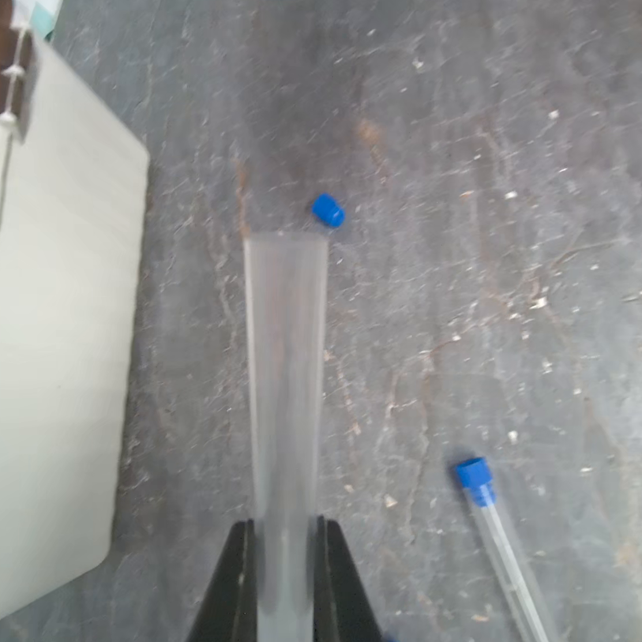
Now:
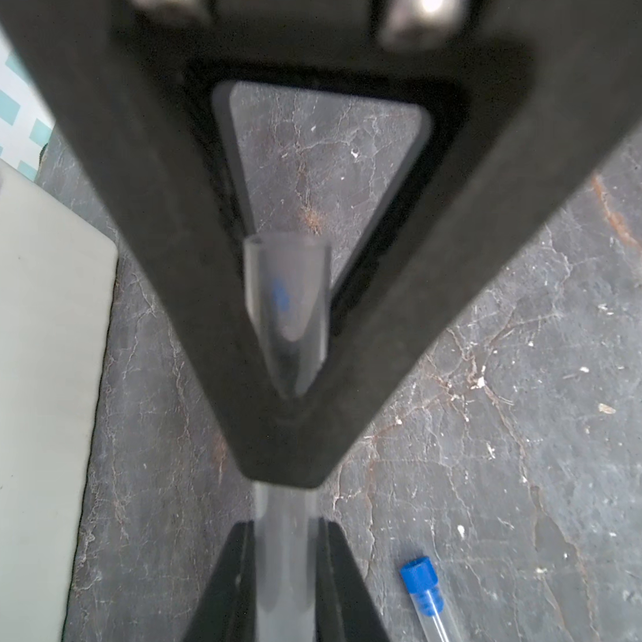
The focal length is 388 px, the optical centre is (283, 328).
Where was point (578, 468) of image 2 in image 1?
[630, 382]
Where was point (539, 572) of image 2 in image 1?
[585, 471]
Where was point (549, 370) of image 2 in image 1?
[610, 292]
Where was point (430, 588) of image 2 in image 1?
[484, 483]
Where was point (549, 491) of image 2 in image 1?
[601, 402]
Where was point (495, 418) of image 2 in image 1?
[553, 336]
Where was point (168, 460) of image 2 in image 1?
[213, 371]
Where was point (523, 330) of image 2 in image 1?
[588, 254]
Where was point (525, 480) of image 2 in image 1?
[579, 392]
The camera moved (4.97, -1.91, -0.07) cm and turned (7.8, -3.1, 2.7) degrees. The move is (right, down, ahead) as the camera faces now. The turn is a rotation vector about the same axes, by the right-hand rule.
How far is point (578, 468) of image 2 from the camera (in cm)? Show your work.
Same point in image 1: (630, 382)
Lens distortion: small, but non-square pixels can throw off triangulation
Depth ≈ 18.5 cm
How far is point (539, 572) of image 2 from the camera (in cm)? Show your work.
Same point in image 1: (585, 471)
Lens distortion: small, but non-square pixels can throw off triangulation
Depth ≈ 17.9 cm
